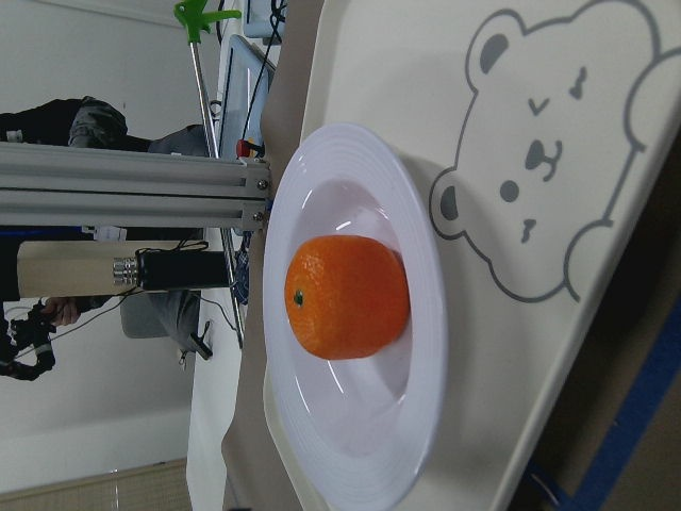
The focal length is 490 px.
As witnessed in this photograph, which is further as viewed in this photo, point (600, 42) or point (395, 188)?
point (395, 188)

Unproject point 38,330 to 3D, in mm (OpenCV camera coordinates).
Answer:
(-775, 196, 1256)

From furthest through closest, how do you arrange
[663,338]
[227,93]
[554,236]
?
[227,93] → [554,236] → [663,338]

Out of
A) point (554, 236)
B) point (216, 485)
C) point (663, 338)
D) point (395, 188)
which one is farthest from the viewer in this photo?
point (216, 485)

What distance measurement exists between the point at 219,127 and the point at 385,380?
0.784 metres

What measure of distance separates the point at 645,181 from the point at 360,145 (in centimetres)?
13.8

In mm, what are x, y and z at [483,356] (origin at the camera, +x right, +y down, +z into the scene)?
(64, 46, 222)

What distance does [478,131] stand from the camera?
224mm

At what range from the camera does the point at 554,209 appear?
0.187 metres

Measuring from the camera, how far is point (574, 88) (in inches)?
7.05

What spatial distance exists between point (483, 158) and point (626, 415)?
117 millimetres

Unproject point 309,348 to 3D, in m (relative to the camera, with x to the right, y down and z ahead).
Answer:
(-0.017, 0.051, 0.262)

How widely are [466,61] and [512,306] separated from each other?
115 millimetres

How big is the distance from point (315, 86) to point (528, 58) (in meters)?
0.195

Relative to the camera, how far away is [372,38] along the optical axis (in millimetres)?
306

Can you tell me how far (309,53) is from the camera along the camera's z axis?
0.394 metres

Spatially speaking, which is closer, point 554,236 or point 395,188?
point 554,236

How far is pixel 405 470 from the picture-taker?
21.9cm

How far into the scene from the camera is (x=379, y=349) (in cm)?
26.9

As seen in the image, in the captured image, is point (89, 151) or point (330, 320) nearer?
point (330, 320)

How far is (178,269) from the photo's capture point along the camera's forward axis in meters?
0.888

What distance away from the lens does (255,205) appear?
18.74 inches

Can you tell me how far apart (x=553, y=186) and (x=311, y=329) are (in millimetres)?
134
